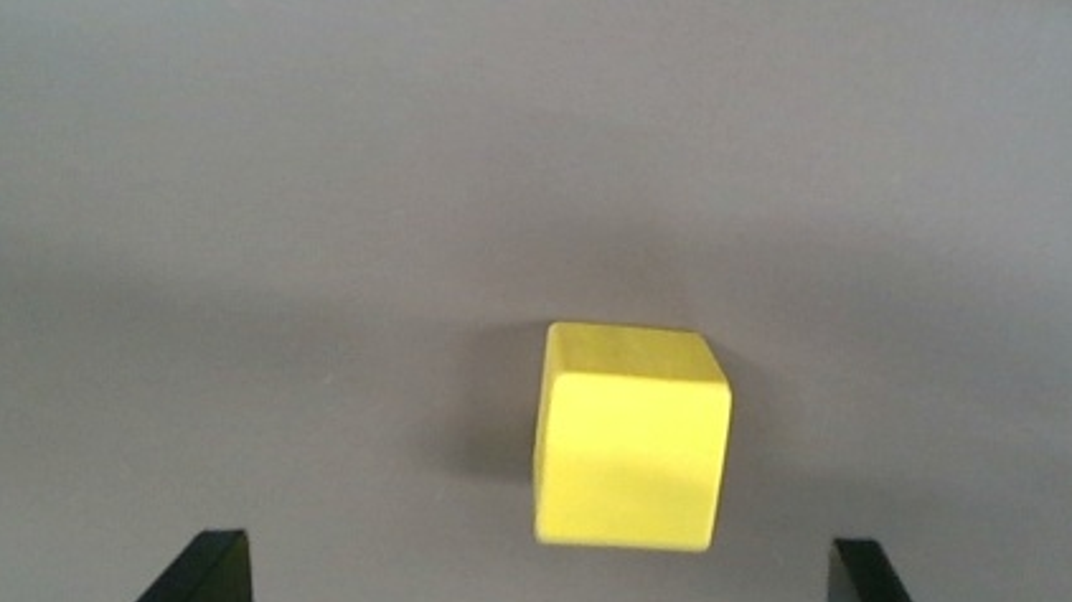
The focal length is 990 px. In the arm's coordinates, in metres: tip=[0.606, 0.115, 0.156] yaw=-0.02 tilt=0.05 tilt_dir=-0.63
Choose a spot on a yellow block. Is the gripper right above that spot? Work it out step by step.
Yellow block: pixel (638, 397)
Going straight down, the gripper lands at: (553, 366)
Error right in the picture ≈ 0.022 m
Error up in the picture ≈ -0.007 m
Picture right, in the arm's axes = (cos(yaw), sin(yaw)) = (cos(-0.02), sin(-0.02)) = (1.000, -0.020)
Picture up, in the arm's axes = (-sin(yaw), cos(yaw)) = (0.020, 1.000)
Move = error right * picture right + error up * picture up = 0.022 * (1.000, -0.020) + (-0.007) * (0.020, 1.000) = (0.022, -0.007) m
Target = tip + move = (0.606, 0.115) + (0.022, -0.007) = (0.628, 0.108) m
Distance to move = sqrt(0.022^2 + (-0.007)^2) = 0.023 m
Lined up (within 0.02 m)? 0.023 >= 0.02, so no
